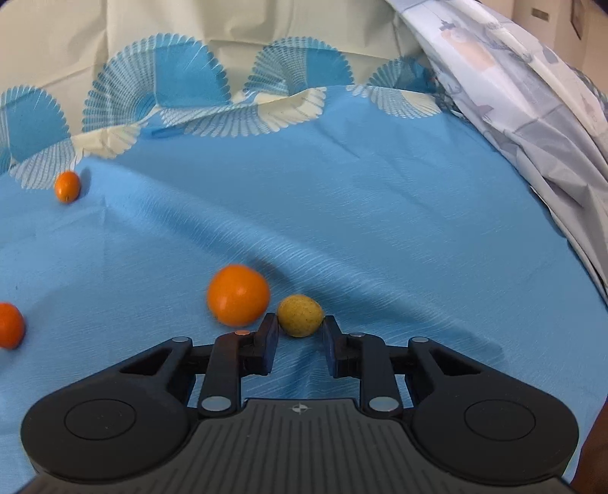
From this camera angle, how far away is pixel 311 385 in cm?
14.0

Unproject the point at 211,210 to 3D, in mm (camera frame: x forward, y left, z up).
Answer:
(190, 63, 31)

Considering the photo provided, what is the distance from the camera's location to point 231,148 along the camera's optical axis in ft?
1.07

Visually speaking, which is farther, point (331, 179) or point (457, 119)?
point (457, 119)

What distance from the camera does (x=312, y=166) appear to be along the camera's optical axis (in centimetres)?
30.1

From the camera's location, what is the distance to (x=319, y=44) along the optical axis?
0.45m

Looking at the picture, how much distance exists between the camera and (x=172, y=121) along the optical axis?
35.4cm

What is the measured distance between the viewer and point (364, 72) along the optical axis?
0.53 m

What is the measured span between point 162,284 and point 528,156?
1.769ft

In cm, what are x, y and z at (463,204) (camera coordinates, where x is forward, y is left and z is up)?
(27.5, -17.9, 5.6)

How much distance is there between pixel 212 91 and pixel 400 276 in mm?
403

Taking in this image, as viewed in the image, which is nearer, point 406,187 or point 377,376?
point 377,376

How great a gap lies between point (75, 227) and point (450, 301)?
1.124 feet

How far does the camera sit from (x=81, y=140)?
31.0 centimetres

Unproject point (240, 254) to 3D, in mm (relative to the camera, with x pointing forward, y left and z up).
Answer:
(184, 40, 0)

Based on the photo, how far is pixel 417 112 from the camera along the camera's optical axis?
0.44 m

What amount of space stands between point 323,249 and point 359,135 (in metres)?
0.22

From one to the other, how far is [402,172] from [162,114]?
35.7 centimetres

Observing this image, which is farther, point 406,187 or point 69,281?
point 406,187

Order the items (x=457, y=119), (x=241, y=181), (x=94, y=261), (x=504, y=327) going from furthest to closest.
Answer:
(x=457, y=119) → (x=241, y=181) → (x=94, y=261) → (x=504, y=327)

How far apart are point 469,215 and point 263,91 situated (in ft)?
1.23

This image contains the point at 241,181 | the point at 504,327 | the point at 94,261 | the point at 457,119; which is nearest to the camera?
the point at 504,327

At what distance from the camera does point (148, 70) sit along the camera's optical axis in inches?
13.31
